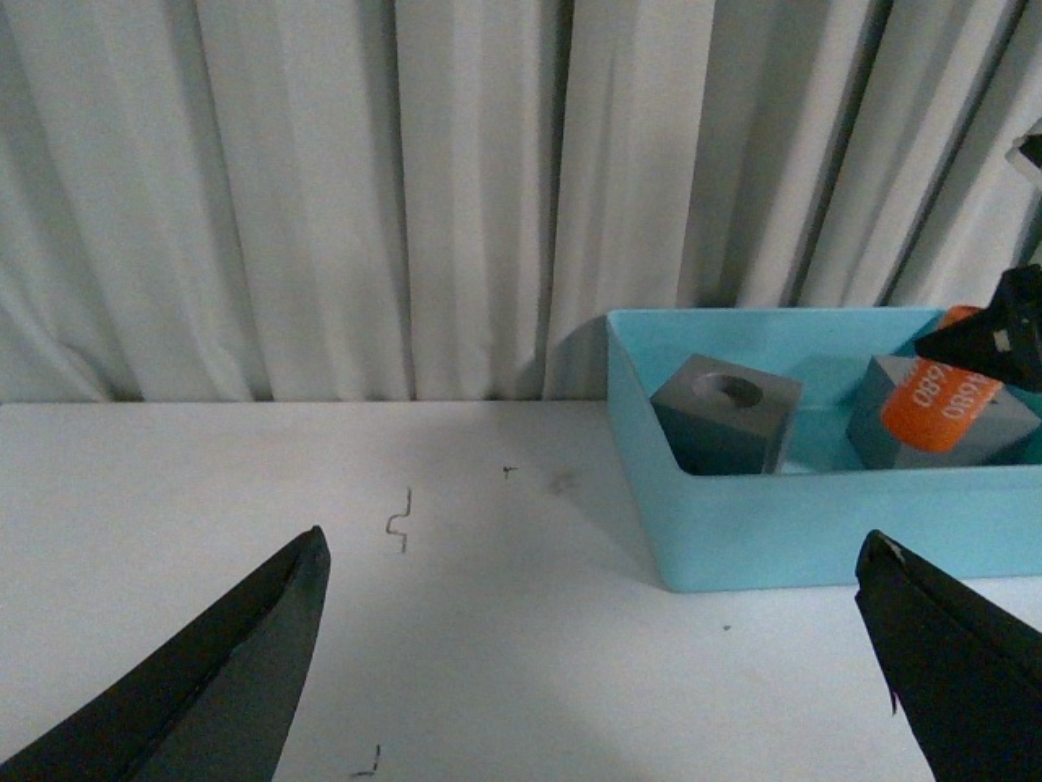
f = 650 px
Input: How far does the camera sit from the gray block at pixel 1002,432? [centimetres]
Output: 47
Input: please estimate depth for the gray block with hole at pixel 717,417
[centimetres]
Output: 45
